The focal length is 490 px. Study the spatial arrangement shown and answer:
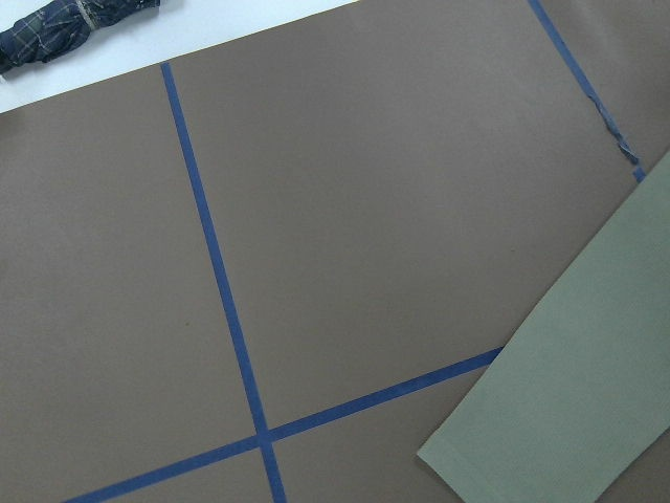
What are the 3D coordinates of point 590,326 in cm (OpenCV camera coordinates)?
(21.9, 6.2, 41.7)

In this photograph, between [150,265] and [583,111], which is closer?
[150,265]

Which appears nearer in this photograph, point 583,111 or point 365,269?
point 365,269

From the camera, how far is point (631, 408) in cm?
39.6

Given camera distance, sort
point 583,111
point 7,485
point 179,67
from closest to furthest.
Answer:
point 7,485, point 583,111, point 179,67

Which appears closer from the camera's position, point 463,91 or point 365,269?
point 365,269

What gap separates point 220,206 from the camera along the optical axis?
0.467m

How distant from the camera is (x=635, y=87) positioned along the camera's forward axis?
1.602 ft

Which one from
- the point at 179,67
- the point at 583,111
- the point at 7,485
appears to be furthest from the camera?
the point at 179,67

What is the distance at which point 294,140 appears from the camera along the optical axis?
1.594 feet

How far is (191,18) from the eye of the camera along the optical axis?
0.663 m

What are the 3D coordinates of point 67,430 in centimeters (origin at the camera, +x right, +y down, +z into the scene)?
(-22.6, 14.8, 40.9)

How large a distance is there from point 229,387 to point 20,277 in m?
0.227

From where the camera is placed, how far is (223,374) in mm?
418

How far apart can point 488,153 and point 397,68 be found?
0.432ft

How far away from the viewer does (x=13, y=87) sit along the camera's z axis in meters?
0.633

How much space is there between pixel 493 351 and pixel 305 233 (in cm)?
19.7

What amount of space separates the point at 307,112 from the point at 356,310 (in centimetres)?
21.0

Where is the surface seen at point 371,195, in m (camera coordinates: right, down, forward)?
(0.034, -0.056, 0.464)

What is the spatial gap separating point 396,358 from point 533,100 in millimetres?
294

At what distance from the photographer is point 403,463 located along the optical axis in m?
0.391

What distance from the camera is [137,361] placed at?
424 millimetres

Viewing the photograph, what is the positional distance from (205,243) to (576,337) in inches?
13.35
